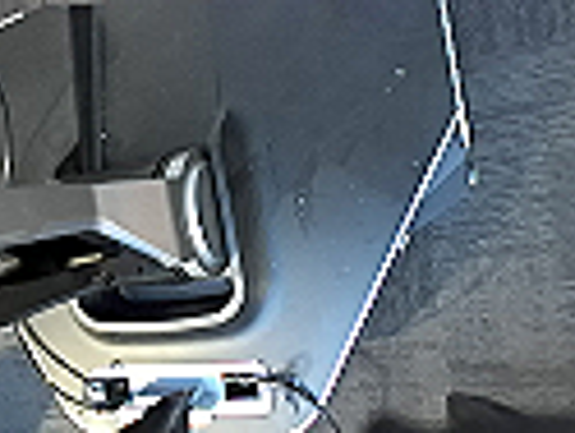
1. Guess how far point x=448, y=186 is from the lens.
Close to 40.3 cm.
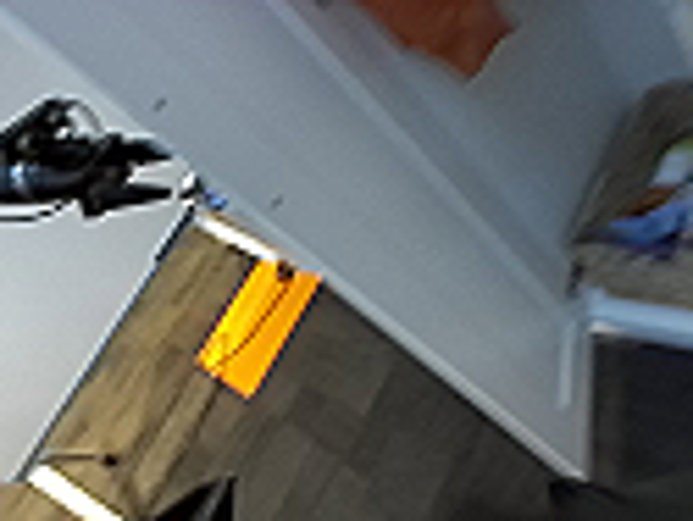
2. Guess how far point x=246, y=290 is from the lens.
Close to 239.4 cm.
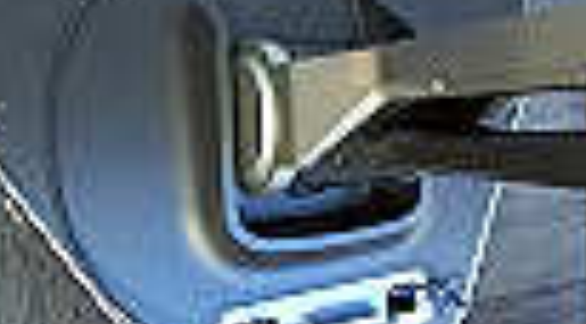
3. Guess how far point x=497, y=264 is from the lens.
Close to 106.2 cm.
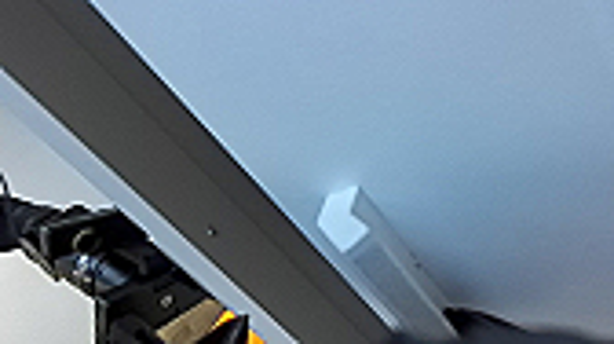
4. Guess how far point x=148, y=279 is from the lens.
Close to 25.0 cm.
